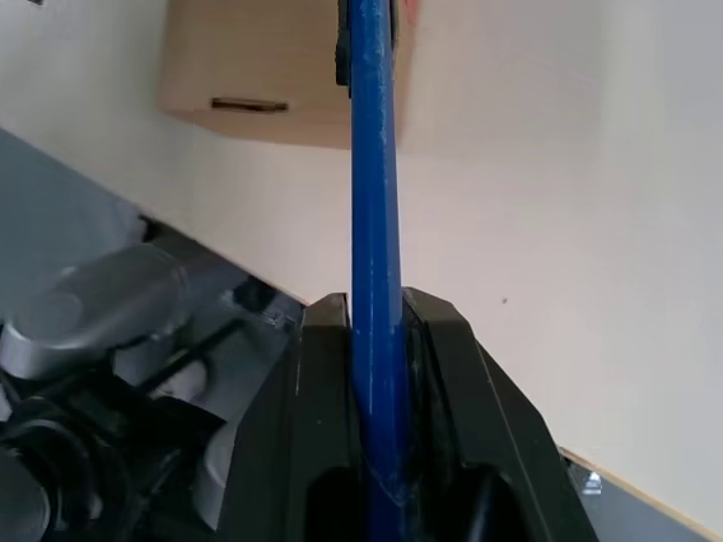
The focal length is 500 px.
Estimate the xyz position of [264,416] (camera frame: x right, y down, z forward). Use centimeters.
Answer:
(-1.3, 1.9, 6.4)

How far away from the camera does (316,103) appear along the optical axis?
190mm

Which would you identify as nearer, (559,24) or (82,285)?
(559,24)

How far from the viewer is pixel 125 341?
0.447m

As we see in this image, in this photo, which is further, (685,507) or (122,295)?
(122,295)

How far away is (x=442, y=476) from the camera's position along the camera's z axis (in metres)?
0.061

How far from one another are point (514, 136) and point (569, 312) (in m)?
0.087

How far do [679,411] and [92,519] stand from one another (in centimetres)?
34.8

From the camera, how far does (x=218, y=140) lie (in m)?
0.280

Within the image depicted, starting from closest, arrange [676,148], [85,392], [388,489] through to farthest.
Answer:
[388,489] → [676,148] → [85,392]

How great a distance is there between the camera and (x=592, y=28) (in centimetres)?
22.8

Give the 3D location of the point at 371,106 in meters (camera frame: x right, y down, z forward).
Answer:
(0.001, -0.028, 0.083)

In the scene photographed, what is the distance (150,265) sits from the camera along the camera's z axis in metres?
0.497

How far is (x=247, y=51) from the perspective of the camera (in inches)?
7.73

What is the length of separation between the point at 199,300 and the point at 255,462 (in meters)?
0.510

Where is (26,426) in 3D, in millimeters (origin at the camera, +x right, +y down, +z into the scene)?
(-230, 107, 334)

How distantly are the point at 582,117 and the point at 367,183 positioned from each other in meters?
0.190

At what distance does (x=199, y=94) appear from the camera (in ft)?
0.656

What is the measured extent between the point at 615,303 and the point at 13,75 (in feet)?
1.271

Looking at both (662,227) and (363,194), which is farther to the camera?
(662,227)

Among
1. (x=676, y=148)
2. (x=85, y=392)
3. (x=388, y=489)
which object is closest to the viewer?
(x=388, y=489)

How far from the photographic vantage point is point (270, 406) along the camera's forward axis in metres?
0.065

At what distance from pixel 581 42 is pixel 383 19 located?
181 mm
